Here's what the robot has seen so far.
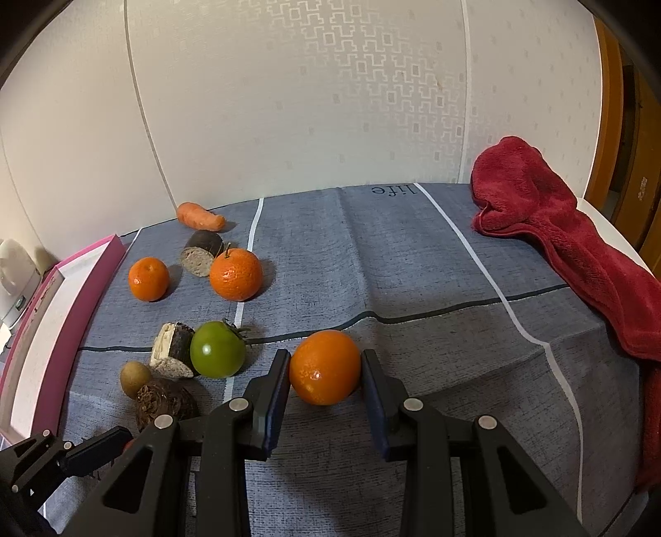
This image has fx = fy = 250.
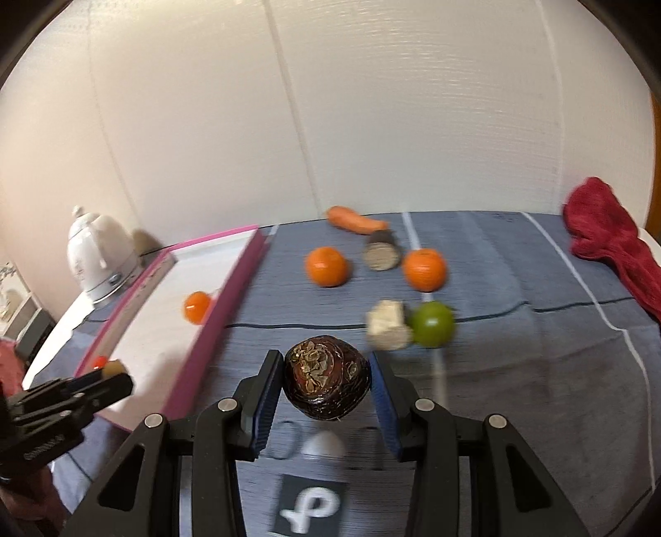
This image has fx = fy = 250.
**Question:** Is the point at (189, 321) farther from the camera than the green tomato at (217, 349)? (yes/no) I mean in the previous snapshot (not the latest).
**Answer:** Yes

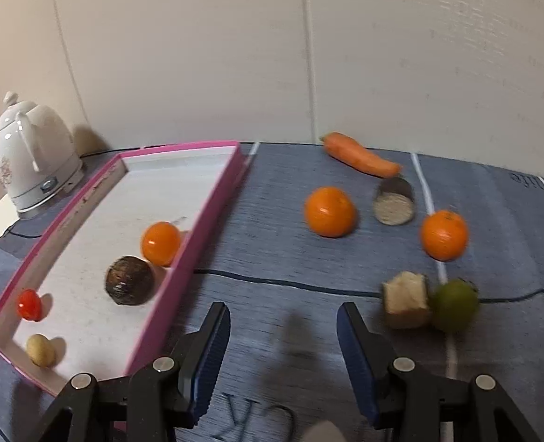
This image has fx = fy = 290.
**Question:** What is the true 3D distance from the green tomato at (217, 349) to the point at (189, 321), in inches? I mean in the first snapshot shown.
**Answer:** Approx. 2.7 inches

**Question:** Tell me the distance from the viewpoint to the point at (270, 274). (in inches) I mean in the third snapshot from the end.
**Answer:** Approx. 7.9 inches

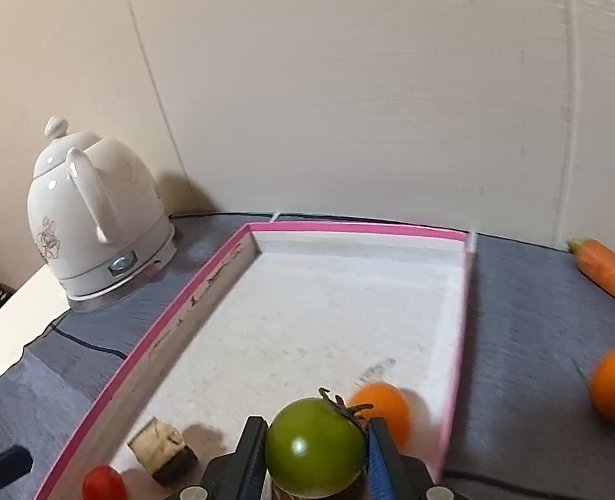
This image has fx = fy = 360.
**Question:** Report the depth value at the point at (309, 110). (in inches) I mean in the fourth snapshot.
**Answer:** Approx. 12.1 inches

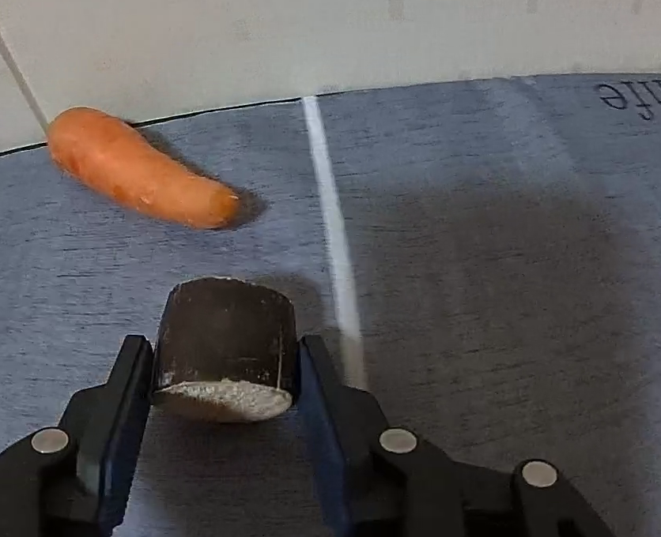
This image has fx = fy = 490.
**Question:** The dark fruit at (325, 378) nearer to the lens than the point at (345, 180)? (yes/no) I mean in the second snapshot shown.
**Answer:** Yes

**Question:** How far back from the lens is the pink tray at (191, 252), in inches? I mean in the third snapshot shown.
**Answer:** Approx. 8.3 inches

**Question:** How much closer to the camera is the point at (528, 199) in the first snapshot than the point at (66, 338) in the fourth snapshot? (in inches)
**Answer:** 3.9 inches

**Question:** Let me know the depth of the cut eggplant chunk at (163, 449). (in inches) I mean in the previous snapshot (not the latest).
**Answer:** Approx. 5.8 inches

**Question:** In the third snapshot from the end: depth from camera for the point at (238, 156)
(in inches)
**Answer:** Approx. 12.2 inches

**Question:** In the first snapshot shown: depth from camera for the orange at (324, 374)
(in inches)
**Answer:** Approx. 4.0 inches

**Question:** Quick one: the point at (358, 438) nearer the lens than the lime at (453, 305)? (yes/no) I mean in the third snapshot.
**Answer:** Yes

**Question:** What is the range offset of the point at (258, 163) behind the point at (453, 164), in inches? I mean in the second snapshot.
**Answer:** Approx. 2.0 inches

